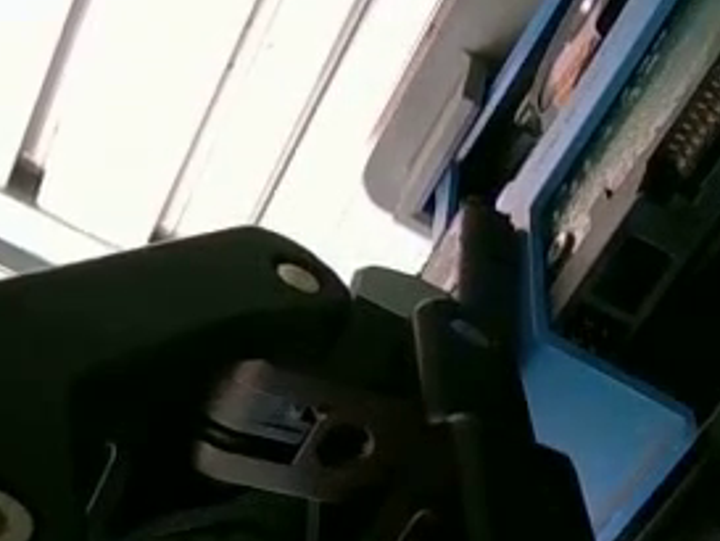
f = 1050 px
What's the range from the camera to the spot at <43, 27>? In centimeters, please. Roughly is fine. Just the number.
28
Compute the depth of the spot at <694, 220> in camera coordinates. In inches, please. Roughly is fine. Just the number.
5
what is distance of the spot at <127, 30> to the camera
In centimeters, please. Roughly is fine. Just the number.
28
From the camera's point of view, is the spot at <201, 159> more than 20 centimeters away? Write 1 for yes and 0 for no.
1
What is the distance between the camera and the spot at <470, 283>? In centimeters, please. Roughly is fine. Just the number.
13
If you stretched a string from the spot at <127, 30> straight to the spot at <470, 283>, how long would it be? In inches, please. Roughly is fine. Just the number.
7
